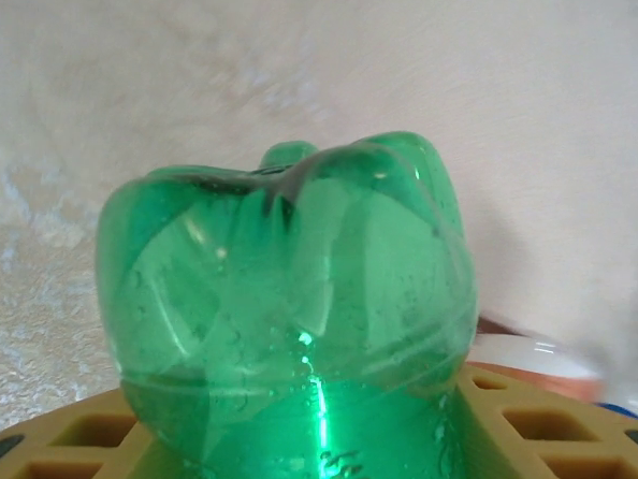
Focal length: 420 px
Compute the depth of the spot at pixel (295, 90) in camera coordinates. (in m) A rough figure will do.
0.17m
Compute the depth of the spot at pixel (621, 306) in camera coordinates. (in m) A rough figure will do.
0.27m
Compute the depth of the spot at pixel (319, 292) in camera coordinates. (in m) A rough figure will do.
0.06m
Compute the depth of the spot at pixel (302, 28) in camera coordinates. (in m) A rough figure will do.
0.17m
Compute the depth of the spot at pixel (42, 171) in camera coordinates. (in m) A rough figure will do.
0.13m
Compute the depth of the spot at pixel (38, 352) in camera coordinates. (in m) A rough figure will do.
0.14m
